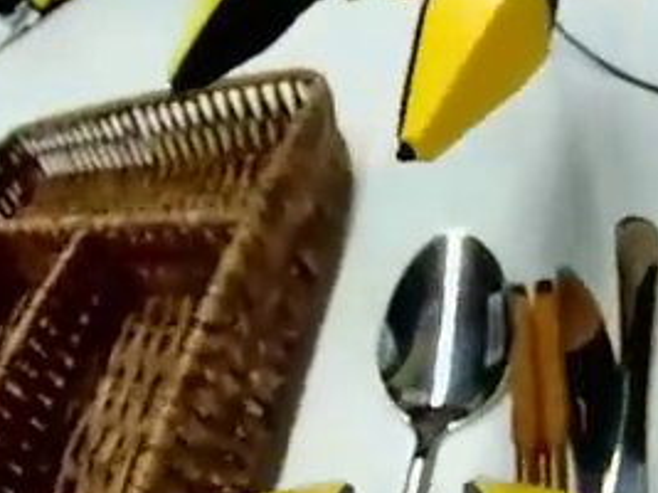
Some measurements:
Prompt: At what distance from the camera does pixel (77, 13) appear in cm? Format: JSON
Response: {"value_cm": 90.4}

Prompt: What is the depth value of pixel (321, 353) in cm? Format: JSON
Response: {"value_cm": 18.1}

Prompt: Assess if pixel (296, 378) is at a larger distance from the camera than pixel (447, 435). Format: JSON
Response: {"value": true}

Prompt: Has pixel (60, 119) got more than 12 centimetres of space between it and the camera? Format: JSON
Response: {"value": true}

Prompt: Is pixel (102, 129) in excess of 53 centimetres from the lens? Format: JSON
Response: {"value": false}

Prompt: Looking at this photo, what's the depth of pixel (432, 373) in cm? Format: JSON
Response: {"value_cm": 15.3}

Prompt: How much distance lies between pixel (77, 13) and pixel (102, 129), point to point in cm? Format: JSON
Response: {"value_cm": 83.0}

